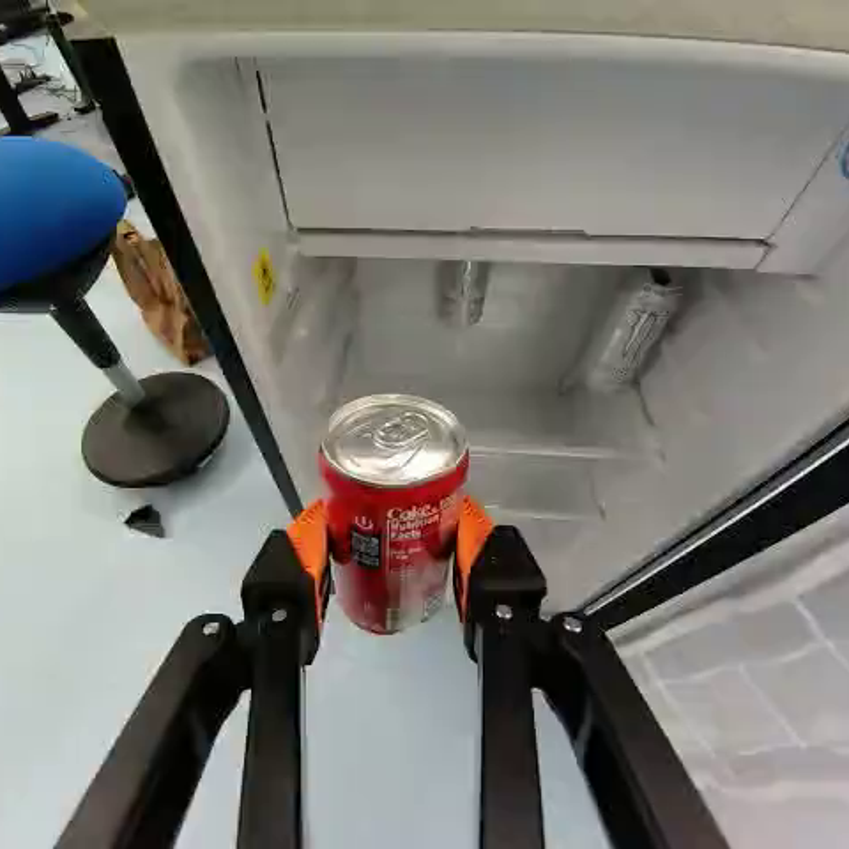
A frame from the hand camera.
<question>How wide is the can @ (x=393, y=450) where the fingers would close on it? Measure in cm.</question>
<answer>About 4.8 cm</answer>
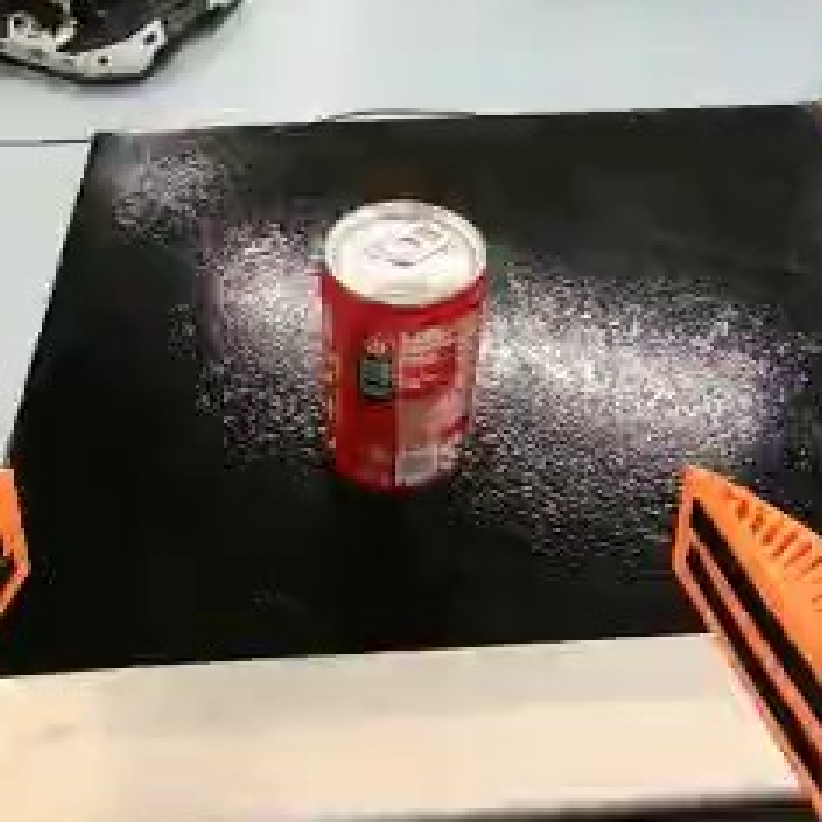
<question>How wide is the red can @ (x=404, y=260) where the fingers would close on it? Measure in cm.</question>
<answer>About 5.3 cm</answer>
